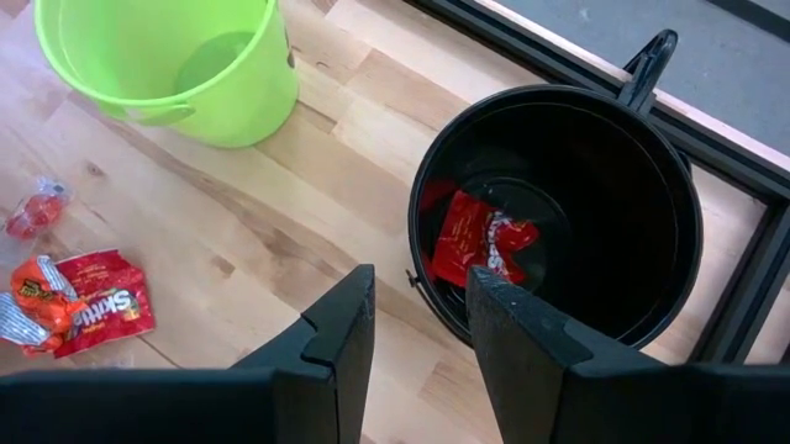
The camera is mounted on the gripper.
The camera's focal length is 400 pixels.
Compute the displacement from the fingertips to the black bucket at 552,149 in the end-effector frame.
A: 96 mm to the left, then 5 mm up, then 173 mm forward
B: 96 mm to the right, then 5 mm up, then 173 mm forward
B: 96 mm to the right, then 5 mm up, then 173 mm forward

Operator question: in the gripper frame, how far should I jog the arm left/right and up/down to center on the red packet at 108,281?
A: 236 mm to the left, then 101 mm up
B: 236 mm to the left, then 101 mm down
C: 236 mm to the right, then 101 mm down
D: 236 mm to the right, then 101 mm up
B: 236 mm to the left, then 101 mm down

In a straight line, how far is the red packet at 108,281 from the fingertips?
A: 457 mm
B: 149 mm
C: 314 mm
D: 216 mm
C: 314 mm

